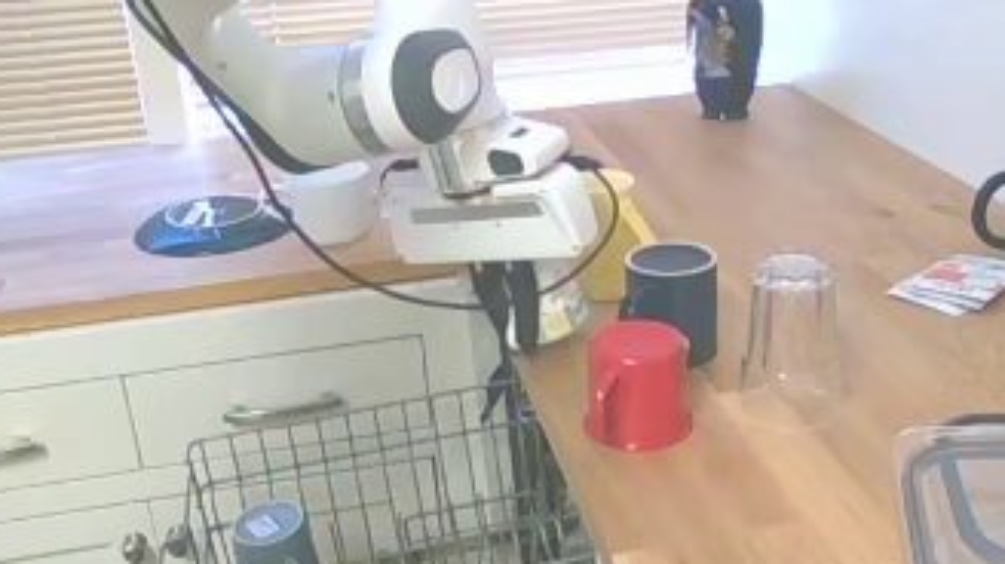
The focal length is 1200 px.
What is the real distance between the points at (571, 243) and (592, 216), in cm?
3.3
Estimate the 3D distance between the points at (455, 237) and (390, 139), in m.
0.173
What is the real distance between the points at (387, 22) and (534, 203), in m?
0.195
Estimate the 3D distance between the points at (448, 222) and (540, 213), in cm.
9.8
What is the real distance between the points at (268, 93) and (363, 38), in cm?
8.5
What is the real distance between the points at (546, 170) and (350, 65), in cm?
18.7
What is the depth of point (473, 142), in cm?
98.7
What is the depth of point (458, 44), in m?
0.923
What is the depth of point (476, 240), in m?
1.052
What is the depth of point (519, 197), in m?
1.011
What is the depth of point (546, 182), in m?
0.978
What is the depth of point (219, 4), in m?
0.752
